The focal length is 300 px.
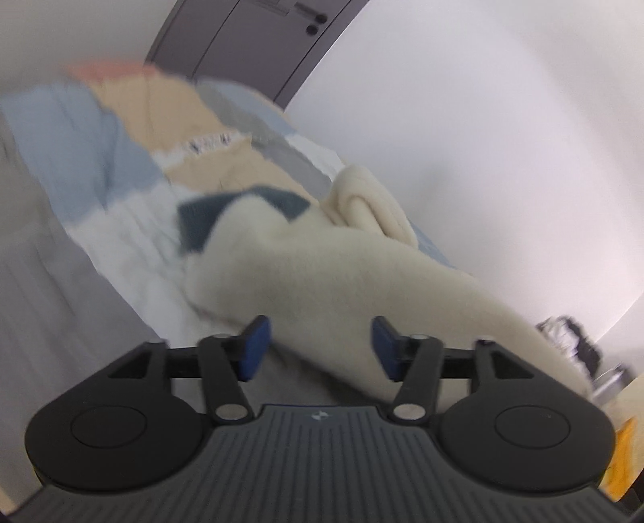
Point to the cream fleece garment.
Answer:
(322, 278)

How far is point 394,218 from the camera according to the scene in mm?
371

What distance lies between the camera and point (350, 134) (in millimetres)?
1193

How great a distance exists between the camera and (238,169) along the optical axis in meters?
0.465

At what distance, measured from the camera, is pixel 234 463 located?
0.146ft

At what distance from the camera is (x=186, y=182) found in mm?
354

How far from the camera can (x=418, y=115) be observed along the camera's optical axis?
108.5cm

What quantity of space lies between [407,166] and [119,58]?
160.8 centimetres

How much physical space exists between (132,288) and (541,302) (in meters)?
1.610

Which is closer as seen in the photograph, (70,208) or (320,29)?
(70,208)

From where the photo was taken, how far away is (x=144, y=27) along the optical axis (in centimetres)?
104.5

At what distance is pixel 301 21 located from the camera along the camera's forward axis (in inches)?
40.56

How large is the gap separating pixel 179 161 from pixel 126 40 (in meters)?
1.458

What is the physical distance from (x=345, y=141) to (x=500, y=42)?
0.827m

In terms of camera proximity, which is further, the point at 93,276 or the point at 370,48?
the point at 370,48

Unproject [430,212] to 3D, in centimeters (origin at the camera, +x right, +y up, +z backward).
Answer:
(45.6, 18.1, -122.7)

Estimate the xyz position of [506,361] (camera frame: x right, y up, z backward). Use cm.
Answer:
(6.0, -3.5, -8.2)
